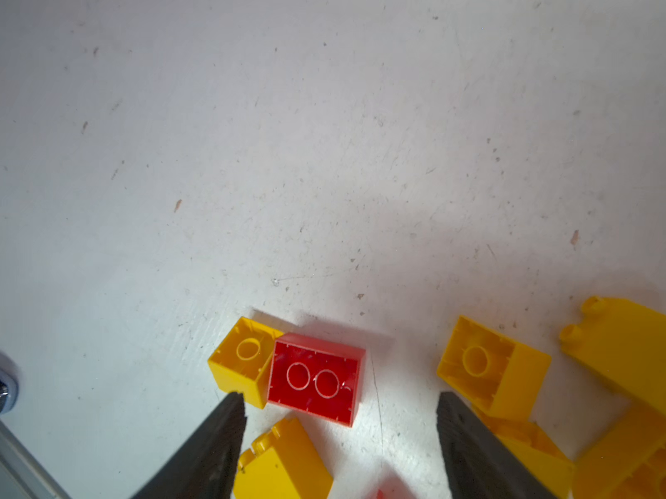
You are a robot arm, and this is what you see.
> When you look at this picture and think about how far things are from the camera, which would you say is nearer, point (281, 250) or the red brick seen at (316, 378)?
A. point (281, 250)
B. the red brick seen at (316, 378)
B
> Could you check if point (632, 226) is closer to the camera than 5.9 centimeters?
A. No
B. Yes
A
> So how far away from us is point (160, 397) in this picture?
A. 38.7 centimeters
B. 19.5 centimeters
B
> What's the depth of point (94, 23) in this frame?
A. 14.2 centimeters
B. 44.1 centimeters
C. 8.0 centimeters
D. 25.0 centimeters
D
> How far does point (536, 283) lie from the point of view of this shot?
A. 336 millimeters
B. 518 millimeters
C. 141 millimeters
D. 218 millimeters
C
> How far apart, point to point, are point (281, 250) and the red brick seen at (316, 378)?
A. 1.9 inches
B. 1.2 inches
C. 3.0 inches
C
